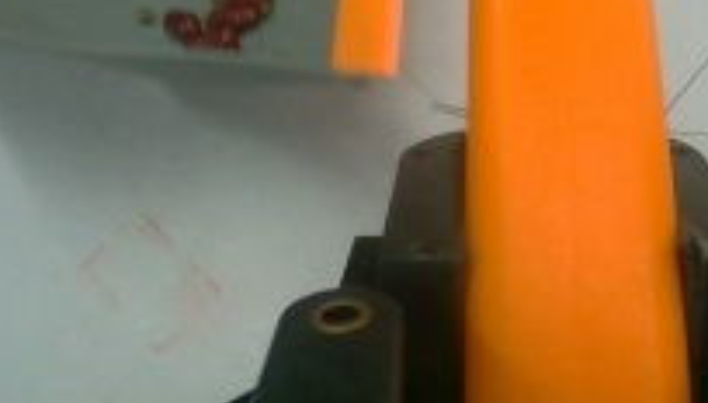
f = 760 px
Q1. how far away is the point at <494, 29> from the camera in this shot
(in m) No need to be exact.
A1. 0.09

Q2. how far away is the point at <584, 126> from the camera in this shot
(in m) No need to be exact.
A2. 0.08

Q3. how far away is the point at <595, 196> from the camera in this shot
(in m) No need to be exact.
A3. 0.08

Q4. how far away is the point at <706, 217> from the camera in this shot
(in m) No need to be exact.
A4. 0.08

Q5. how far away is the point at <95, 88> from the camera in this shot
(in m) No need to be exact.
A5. 0.29

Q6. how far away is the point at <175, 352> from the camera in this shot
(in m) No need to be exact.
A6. 0.22

